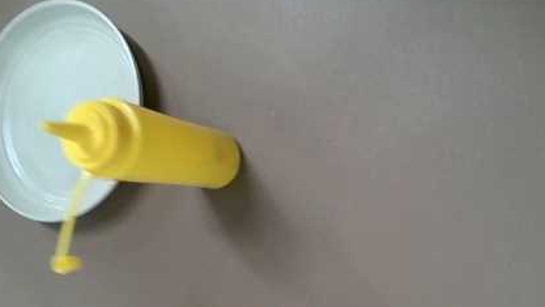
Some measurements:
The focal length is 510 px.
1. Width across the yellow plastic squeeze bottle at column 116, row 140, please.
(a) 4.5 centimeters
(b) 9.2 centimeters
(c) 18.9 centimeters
a
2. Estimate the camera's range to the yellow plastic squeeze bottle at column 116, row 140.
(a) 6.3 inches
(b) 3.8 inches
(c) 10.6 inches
c
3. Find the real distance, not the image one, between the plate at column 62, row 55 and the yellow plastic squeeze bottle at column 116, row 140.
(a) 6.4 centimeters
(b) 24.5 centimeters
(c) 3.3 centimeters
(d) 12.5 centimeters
b
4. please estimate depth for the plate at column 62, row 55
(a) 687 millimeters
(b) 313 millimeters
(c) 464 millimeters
c
